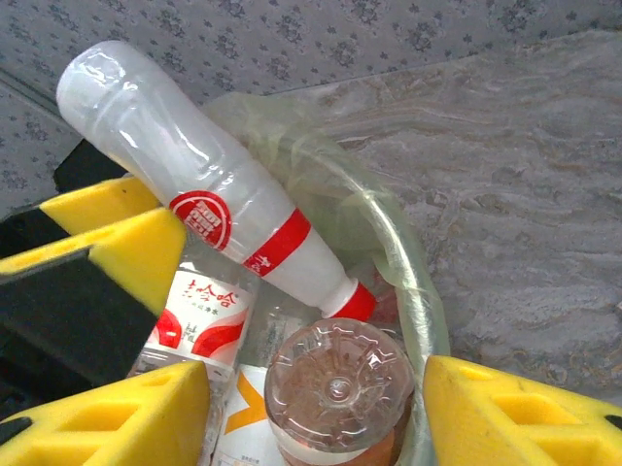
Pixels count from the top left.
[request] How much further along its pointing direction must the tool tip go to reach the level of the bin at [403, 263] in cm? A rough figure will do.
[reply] 7
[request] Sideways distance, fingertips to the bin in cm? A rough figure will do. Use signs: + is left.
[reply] -4
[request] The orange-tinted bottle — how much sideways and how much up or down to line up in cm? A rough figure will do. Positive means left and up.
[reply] (-1, -4)
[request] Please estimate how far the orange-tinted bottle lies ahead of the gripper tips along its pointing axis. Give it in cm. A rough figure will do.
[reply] 3
